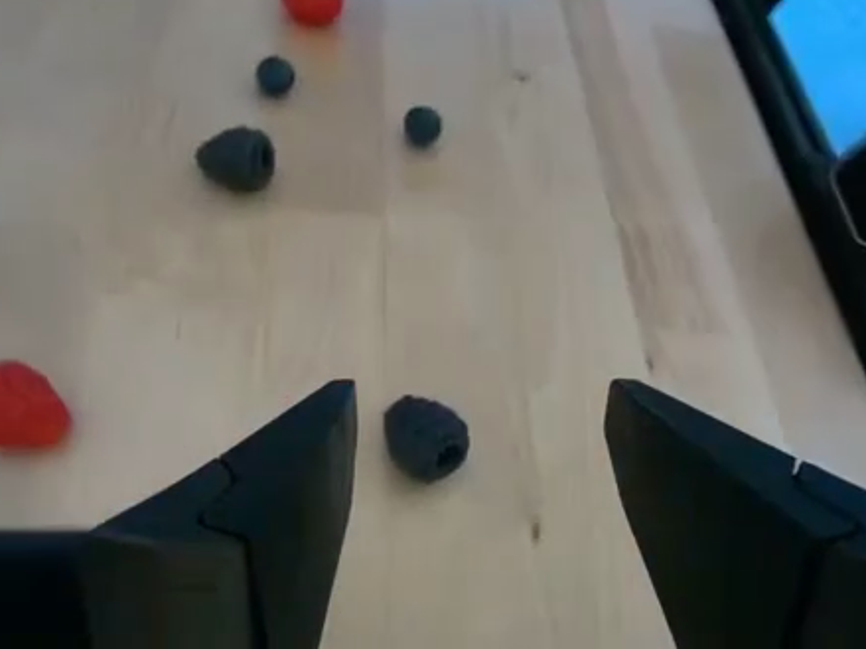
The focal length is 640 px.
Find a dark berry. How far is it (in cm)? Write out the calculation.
Position in the image: (429, 434)
Edge pixels: (393, 405), (455, 468)
Apparent size = sqrt((455 - 393)^2 + (468 - 405)^2) = 88 px
Real size: about 2.6 cm
Depth = focal length * real size / apparent size = 640 * 2.6 / 88 = 18.9 cm
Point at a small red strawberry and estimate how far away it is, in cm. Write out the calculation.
Position in the image: (12, 415)
Edge pixels: (12, 361), (12, 448)
Apparent size = 448 - 361 = 87 px
Real size: about 2.3 cm
Depth = focal length * real size / apparent size = 640 * 2.3 / 87 = 16.9 cm
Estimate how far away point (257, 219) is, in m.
0.224
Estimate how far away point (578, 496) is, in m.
0.193
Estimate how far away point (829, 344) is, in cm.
24.6
